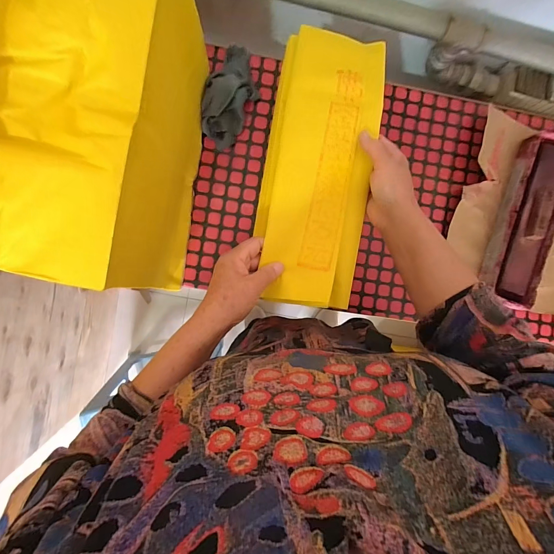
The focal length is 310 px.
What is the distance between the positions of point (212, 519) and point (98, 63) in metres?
0.390

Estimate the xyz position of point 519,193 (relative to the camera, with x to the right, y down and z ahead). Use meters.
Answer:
(0.420, -0.145, 0.534)

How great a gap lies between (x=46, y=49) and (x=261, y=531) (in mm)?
432

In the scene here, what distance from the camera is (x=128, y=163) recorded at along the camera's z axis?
0.301 metres

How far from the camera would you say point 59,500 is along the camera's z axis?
191 mm

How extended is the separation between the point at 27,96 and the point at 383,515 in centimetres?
44.3

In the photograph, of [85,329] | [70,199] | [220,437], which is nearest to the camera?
[220,437]

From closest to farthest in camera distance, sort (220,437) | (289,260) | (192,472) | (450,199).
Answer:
(192,472) < (220,437) < (289,260) < (450,199)

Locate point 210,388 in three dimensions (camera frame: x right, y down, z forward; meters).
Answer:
(-0.052, 0.088, 0.243)

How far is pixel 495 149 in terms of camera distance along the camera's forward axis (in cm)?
54.7

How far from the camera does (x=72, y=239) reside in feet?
0.964

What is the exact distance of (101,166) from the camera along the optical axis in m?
0.289

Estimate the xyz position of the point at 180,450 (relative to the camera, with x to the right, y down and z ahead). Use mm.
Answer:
(-62, 112, 199)

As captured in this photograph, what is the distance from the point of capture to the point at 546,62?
0.541 metres

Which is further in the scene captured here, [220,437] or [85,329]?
[85,329]

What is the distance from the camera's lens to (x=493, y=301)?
0.319m

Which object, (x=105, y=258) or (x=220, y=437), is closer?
(x=220, y=437)

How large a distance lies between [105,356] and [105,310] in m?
0.188

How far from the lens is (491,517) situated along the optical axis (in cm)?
15.0

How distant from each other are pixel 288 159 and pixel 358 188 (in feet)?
0.314

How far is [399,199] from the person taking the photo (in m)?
0.348

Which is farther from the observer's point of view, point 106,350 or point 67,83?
point 106,350

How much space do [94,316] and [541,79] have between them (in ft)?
4.426
